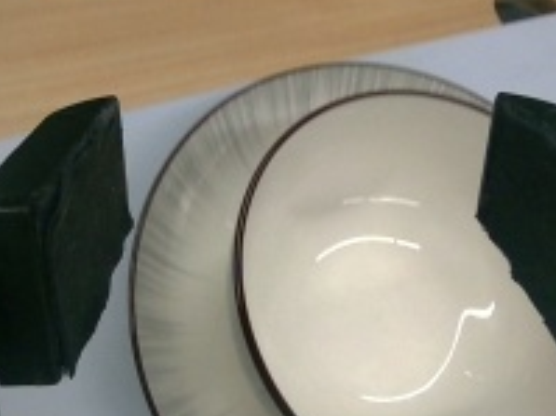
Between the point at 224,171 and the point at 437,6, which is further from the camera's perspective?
the point at 437,6

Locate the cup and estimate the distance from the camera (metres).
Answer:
[400, 302], 0.231 metres

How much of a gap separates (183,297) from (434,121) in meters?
0.099

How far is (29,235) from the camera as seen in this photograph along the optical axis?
0.069m

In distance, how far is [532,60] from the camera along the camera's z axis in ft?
1.004

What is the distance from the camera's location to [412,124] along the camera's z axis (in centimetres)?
18.9

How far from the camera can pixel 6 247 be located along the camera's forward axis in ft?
0.230

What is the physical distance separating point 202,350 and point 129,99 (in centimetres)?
12.4

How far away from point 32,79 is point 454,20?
0.738 feet

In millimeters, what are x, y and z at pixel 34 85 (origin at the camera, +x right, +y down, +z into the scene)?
(-107, -54, 261)

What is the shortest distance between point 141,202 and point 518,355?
0.497 feet

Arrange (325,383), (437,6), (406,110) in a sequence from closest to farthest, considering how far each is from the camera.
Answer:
(406,110) → (325,383) → (437,6)

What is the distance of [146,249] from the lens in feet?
0.635

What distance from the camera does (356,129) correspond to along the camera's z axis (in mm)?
186

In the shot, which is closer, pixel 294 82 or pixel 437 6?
pixel 294 82

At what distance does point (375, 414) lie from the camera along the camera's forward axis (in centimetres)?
21.2

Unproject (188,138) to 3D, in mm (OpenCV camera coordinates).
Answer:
(-31, -24, 208)

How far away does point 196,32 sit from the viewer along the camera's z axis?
292 mm
